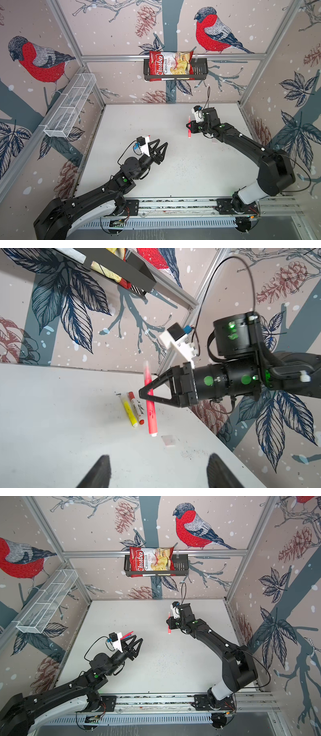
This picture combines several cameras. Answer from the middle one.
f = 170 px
is the white-barrelled pen at x=136, y=409 closer than 300 mm to the camera No.
Is the surface at x=293, y=464 nearer the camera than the surface at x=113, y=461 is? No.
is the camera less than 120 mm away from the surface at x=216, y=474 Yes.
I want to know how far the surface at x=292, y=256 is from the camera. Report lengths in millimeters. Roughly is fine. Digits only. 606
Range to the surface at x=191, y=484? Report lengths in millimeters. Roughly is fine. Digits only. 426
What's the distance to the surface at x=35, y=352 from the camera position? Report lengths in millimeters. Roughly is fine. Digits only. 531
